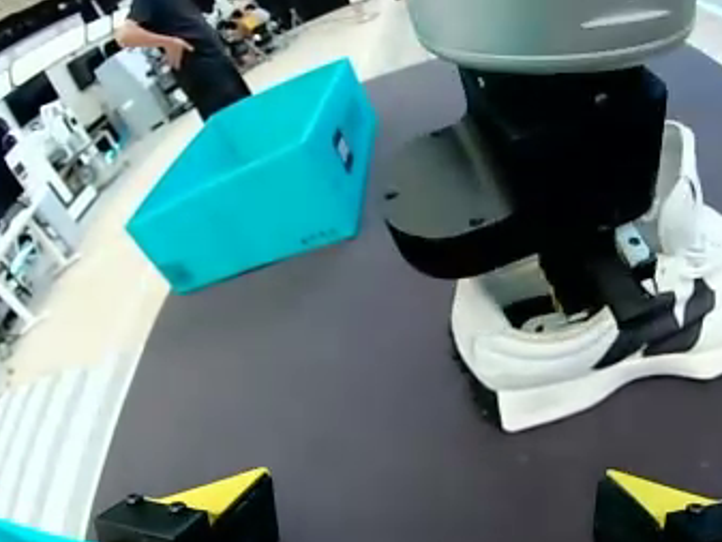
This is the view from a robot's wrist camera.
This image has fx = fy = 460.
- How far back from the lens is the shoe at [710, 298]?
- Around 22.9 cm.
- Tell me the distance from the camera to the point at [341, 315].
- 46.2 cm or so.
- Which is farther away in this picture, the point at [281, 196] or the point at [427, 78]?
- The point at [427, 78] lies farther out.
- what is distance of the point at [223, 489] to the camera
- 9.0 cm, roughly.
- Work out how much farther the point at [320, 459] lies from the camera than the point at [491, 348] does.
- By about 8.7 cm.
- Tell me how far into the scene the point at [397, 326] sits, measured from the camera.
- The point at [397, 326] sits about 41.9 cm away.
- From the shoe at [710, 298], how far is the point at [223, 489]?
- About 29.3 cm.
